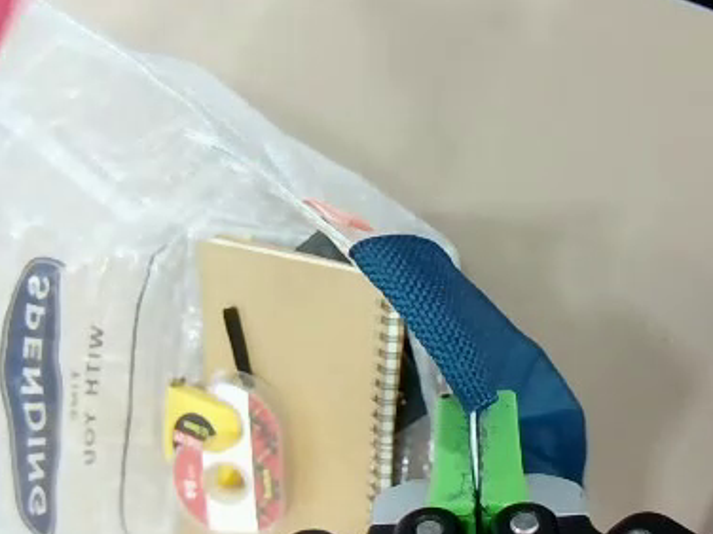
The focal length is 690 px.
### Depth to the surface at [569, 91], please.
Around 36cm.

### Find the distance between the surface at [602, 425] and the camera.
Around 33cm.

### What's the distance to the surface at [277, 17] from the camera position?
Around 45cm.

### What's the range from the camera to the surface at [694, 10]?
Around 33cm.

### Need depth of the surface at [528, 235] from the camera.
Around 36cm.

### depth from camera for the surface at [497, 453]
Around 12cm.

